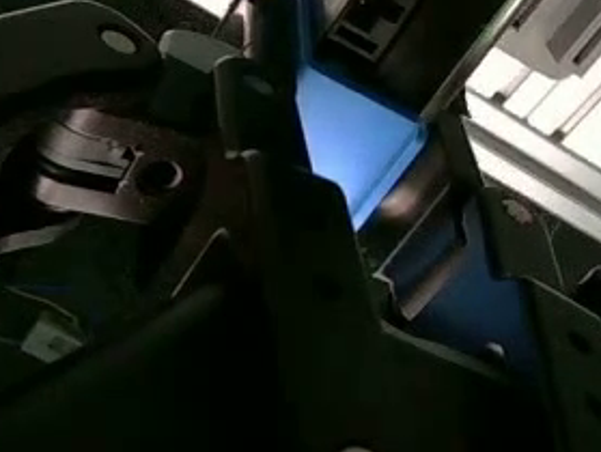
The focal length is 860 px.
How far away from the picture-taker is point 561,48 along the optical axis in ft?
1.297

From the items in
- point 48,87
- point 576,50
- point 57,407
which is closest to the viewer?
point 57,407

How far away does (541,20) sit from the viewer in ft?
1.305

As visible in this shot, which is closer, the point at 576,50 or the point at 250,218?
the point at 250,218

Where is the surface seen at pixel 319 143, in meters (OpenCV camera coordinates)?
(0.003, -0.013, 0.135)

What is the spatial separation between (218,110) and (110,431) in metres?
0.051

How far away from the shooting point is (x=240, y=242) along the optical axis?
88 millimetres

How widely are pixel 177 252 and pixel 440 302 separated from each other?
38 mm

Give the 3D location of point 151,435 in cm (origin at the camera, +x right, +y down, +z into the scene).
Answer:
(-1.2, 1.7, 7.1)

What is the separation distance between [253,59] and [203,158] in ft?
0.063

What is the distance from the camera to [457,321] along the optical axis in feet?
0.372

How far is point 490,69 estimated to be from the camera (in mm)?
431

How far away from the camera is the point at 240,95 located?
11.0 cm

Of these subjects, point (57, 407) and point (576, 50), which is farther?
point (576, 50)

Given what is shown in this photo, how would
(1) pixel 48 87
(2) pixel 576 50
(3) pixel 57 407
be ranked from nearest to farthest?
(3) pixel 57 407 → (1) pixel 48 87 → (2) pixel 576 50

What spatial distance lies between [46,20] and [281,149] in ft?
0.109

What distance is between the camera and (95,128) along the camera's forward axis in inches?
4.07

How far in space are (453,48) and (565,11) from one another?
29.3cm

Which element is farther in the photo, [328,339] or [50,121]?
[50,121]

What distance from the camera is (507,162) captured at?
0.463 meters

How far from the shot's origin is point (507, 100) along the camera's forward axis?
44.1 cm

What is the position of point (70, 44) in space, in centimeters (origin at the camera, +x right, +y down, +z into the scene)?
(-2.8, -2.2, 10.2)
